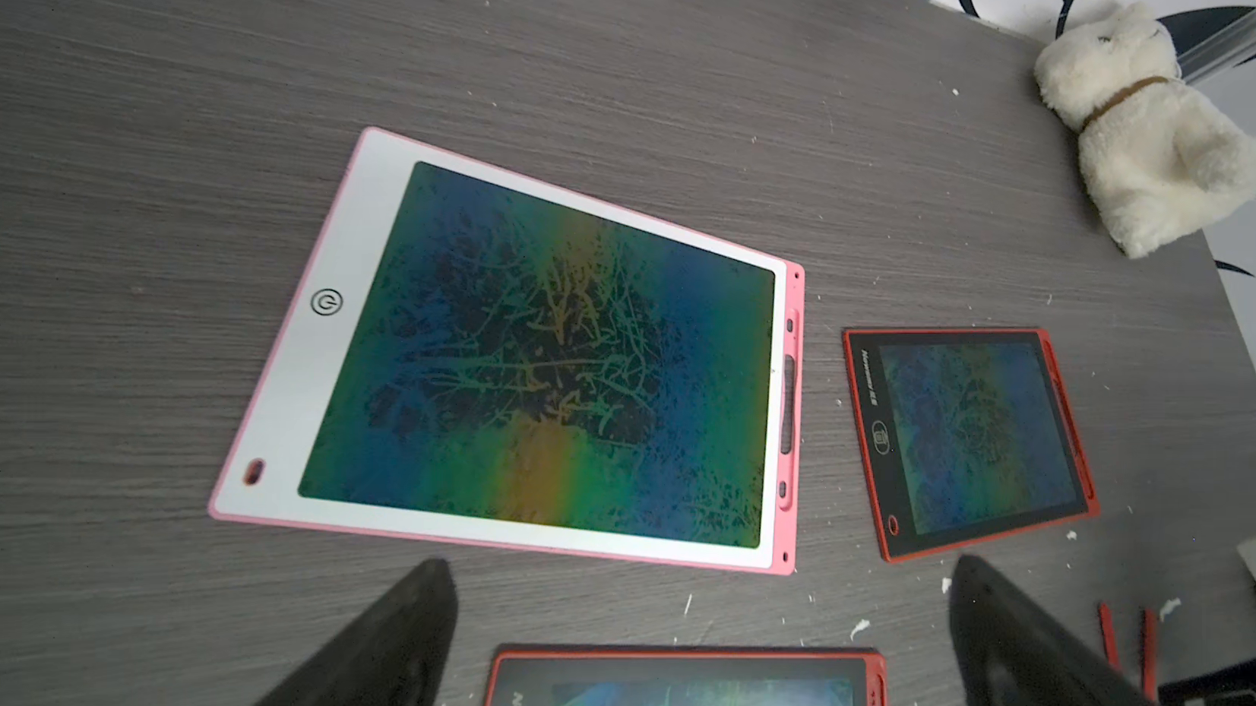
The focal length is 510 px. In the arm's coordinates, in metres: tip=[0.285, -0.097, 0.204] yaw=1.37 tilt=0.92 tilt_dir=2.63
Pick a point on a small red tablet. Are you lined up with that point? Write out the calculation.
Small red tablet: pixel (964, 422)
Where the gripper would land if lowered vertically: (546, 552)
Error right in the image ≈ 0.299 m
Error up in the image ≈ 0.079 m
Image right, in the arm's axes = (cos(yaw), sin(yaw)) = (cos(1.37), sin(1.37)) = (0.199, 0.980)
Image up, in the arm's axes = (-sin(yaw), cos(yaw)) = (-0.980, 0.199)
Move = error right · image right + error up · image up = 0.299 · (0.199, 0.980) + 0.079 · (-0.980, 0.199) = (-0.018, 0.309) m
Target = tip + move = (0.285, -0.097) + (-0.018, 0.309) = (0.267, 0.212) m
Distance to move = √((-0.018)² + 0.309²) = 0.310 m
Lined up (within 0.02 m)? 0.310 ≥ 0.02, so no
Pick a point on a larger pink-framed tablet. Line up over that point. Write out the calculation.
Larger pink-framed tablet: pixel (529, 378)
Where the gripper would land if lowered vertically: (546, 552)
Error right in the image ≈ -0.018 m
Error up in the image ≈ 0.081 m
Image right, in the arm's axes = (cos(yaw), sin(yaw)) = (cos(1.37), sin(1.37)) = (0.199, 0.980)
Image up, in the arm's axes = (-sin(yaw), cos(yaw)) = (-0.980, 0.199)
Move = error right · image right + error up · image up = -0.018 · (0.199, 0.980) + 0.081 · (-0.980, 0.199) = (-0.083, -0.002) m
Target = tip + move = (0.285, -0.097) + (-0.083, -0.002) = (0.202, -0.099) m
Distance to move = √((-0.083)² + (-0.002)²) = 0.083 m
Lined up before moving (within 0.02 m)? 0.083 ≥ 0.02, so no
